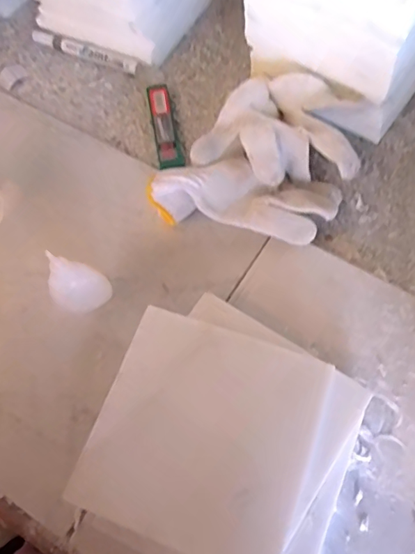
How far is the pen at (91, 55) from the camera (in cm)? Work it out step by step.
Edges: (32, 34), (137, 67)
Actual span across the view ≈ 12.6 cm
Apparent span = √((137 - 32)² + (67 - 34)²) = 110 px
Focal length ≈ 470 px
Distance = focal length × actual span / apparent span = 470 × 12.6 / 110 = 53.8 cm
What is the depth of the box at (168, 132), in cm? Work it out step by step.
Edges: (158, 84), (172, 167)
Actual span across the view ≈ 8.8 cm
Apparent span = √((172 - 158)² + (167 - 84)²) = 84 px
Distance = focal length × actual span / apparent span = 470 × 8.8 / 84 = 49.2 cm
